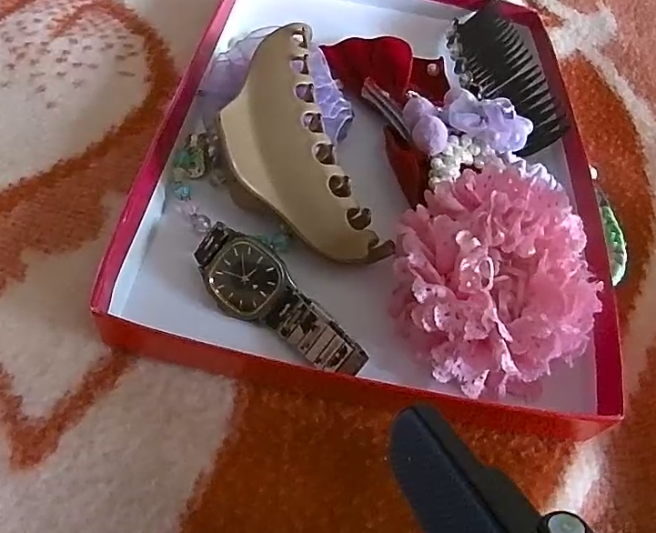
Is point (x=319, y=515) in excess of 360 mm from the lens? nope
Which of these is closer to the viewer: point (x=164, y=505) or point (x=563, y=349)? point (x=164, y=505)
does point (x=367, y=147) exceed 100 mm in distance from the camera yep
Please determine whether point (x=331, y=440) is closer to the camera than point (x=627, y=376). yep
